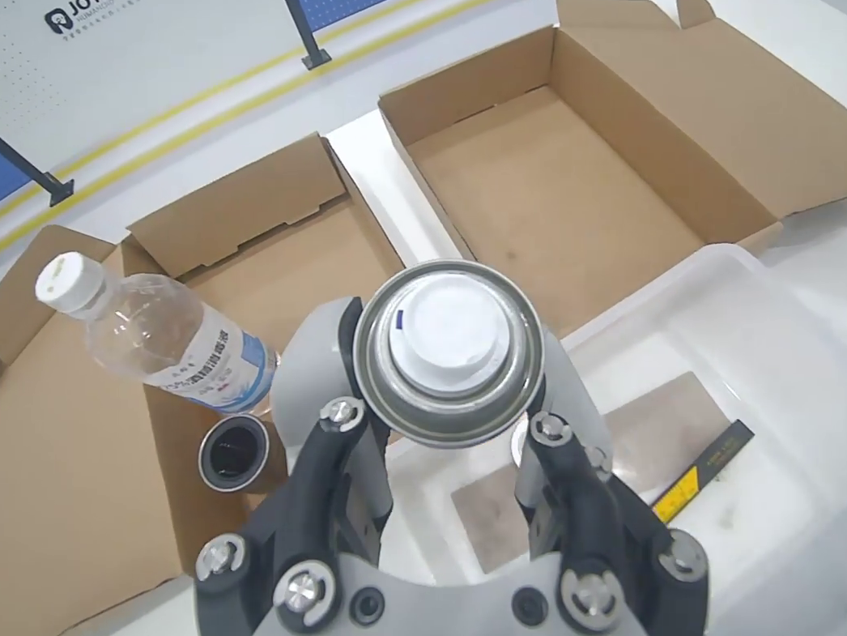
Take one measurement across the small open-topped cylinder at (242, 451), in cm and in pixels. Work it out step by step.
Real size ≈ 5.0 cm
Endpoints: (242, 413), (242, 490)
Apparent size = 490 − 413 = 77 px
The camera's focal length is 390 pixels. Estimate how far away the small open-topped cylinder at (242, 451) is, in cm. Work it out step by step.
Distance = focal length × real size / apparent size = 390 × 5.0 / 77 = 25.3 cm
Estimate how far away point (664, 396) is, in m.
0.300
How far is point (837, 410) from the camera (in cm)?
22.6
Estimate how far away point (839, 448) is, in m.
0.241
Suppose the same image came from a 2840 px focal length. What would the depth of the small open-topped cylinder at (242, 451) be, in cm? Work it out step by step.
Distance = focal length × real size / apparent size = 2840 × 5.0 / 77 = 184.4 cm
